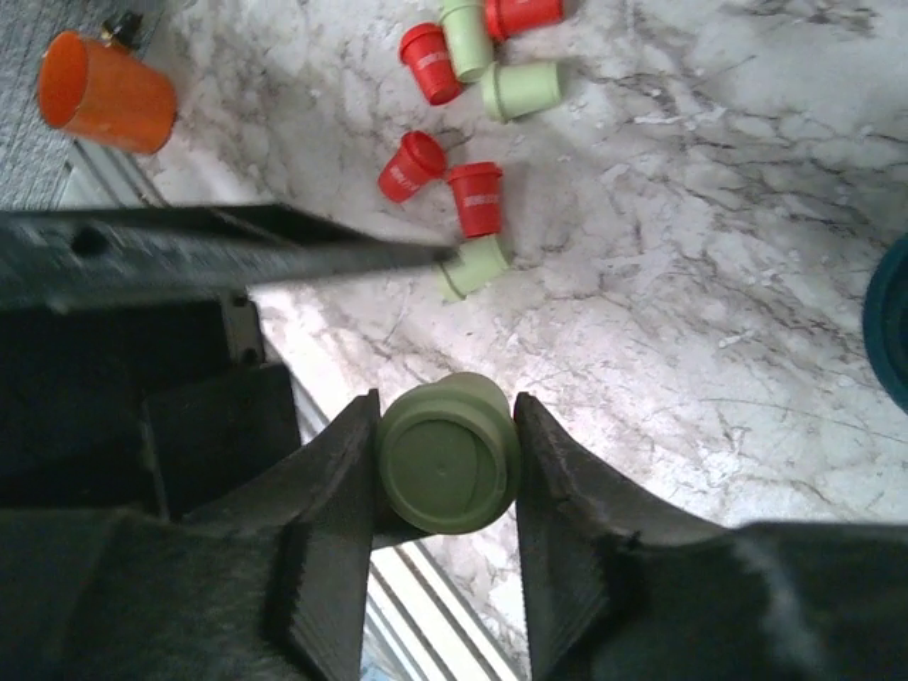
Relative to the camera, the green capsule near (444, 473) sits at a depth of 13 cm.
